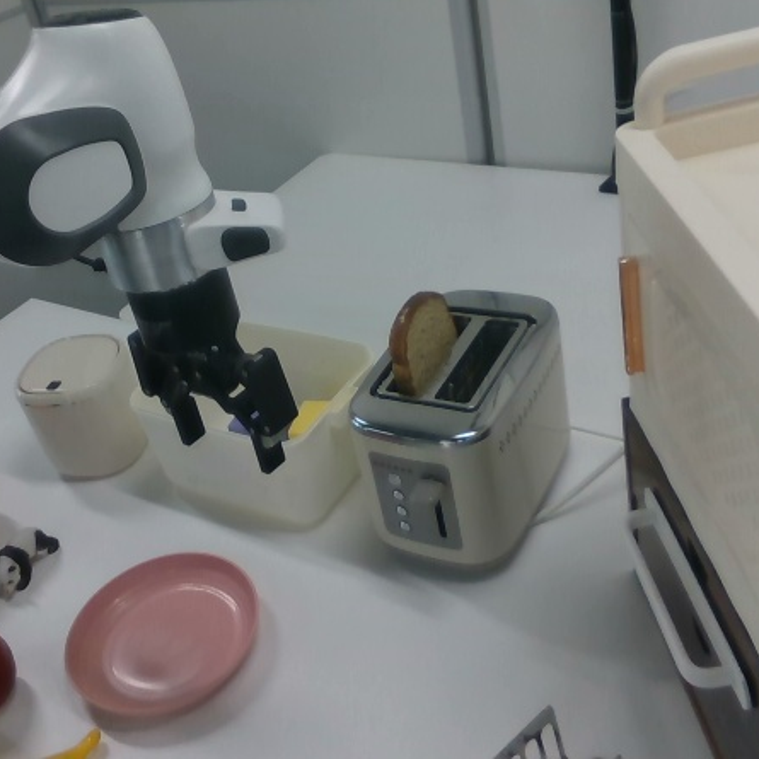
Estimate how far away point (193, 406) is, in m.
0.841
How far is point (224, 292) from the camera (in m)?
0.734
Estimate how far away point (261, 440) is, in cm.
77.0
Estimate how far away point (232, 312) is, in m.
0.746
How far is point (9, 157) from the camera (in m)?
0.589
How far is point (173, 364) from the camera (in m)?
0.774
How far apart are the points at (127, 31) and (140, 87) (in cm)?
3.4
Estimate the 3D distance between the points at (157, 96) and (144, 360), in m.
0.236
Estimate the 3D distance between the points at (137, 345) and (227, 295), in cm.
10.8
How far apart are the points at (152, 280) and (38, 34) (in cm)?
17.1
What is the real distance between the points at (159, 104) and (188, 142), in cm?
3.6
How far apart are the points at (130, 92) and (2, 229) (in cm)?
11.9
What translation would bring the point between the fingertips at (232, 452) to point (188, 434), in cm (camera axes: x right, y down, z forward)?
-3.7, -1.3, 2.1
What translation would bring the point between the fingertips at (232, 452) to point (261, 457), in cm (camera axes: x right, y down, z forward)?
2.4, -0.1, -4.6
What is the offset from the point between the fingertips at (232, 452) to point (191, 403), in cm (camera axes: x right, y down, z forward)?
-3.4, -3.8, 1.8
